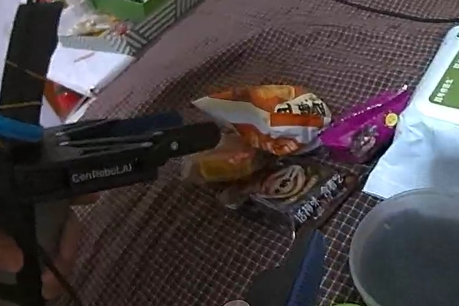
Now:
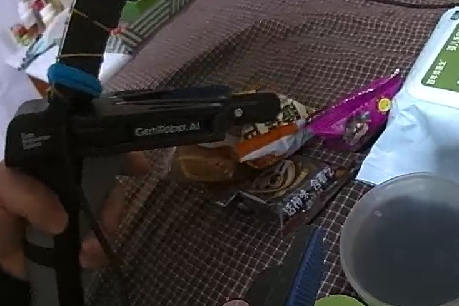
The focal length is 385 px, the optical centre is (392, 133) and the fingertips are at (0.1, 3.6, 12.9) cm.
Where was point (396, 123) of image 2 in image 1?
[403, 138]
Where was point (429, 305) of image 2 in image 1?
out of view
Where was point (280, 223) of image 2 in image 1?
[291, 229]
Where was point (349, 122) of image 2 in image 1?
[356, 136]
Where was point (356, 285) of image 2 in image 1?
[364, 294]
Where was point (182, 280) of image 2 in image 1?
[189, 282]
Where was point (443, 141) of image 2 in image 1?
[449, 156]
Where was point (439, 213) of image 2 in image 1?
[445, 227]
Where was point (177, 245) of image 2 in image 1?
[183, 248]
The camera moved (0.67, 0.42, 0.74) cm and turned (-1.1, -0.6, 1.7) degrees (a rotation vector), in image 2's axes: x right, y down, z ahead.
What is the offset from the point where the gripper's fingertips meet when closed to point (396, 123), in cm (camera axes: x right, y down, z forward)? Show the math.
Same point in image 1: (403, 138)
Lens distortion: small
With the camera's turn undone = (403, 138) rotated by (1.1, 0.6, -1.7) degrees = (407, 130)
Parallax in x = 407 - 396 = 11 px
Pixels from centre = 407 - 392 = 15 px
Depth = (focal length * move right - pixels from centre * move ahead) / parallax = (385 * 0.67 - 15 * 0.74) / 11 = (257.95 - 11.1) / 11 = 246.85 / 11 = 22.4 cm
Right of the camera = (x - centre x) * depth / focal length = (396 - 392) * 22.4 / 385 = 0.2 cm
Down from the camera = (y - centre y) * depth / focal length = (123 - 133) * 22.4 / 385 = -0.6 cm
From the fingertips = (right, down, depth) - fingertips = (0.2, -0.6, 22.4) - (0.1, 3.6, 12.9) = (0.1, -4.2, 9.5) cm
Between the fingers? no
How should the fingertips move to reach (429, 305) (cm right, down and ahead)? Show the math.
Same point in image 1: out of view, so can't triangulate
Depth ~ 13.8 cm
Right of the camera ~ 1.4 cm
Down from the camera ~ 6.6 cm
From the fingertips = (right, down, depth) - fingertips = (1.4, 6.6, 13.8) - (0.1, 3.6, 12.9) = (1.3, 3.0, 0.9) cm
Between the fingers? no
